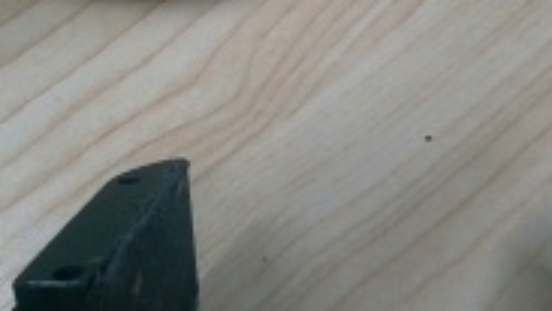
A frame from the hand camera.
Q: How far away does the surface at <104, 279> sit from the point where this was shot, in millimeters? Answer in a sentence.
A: The surface at <104, 279> lies at roughly 69 millimeters from the camera.
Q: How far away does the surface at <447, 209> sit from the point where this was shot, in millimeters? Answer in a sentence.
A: The surface at <447, 209> lies at roughly 109 millimeters from the camera.
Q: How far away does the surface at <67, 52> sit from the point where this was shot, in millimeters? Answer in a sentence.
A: The surface at <67, 52> lies at roughly 134 millimeters from the camera.
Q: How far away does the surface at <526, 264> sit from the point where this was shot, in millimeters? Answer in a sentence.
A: The surface at <526, 264> lies at roughly 103 millimeters from the camera.
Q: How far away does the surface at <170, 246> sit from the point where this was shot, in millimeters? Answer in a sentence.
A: The surface at <170, 246> lies at roughly 87 millimeters from the camera.
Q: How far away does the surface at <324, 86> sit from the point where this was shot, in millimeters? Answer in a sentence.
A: The surface at <324, 86> lies at roughly 125 millimeters from the camera.
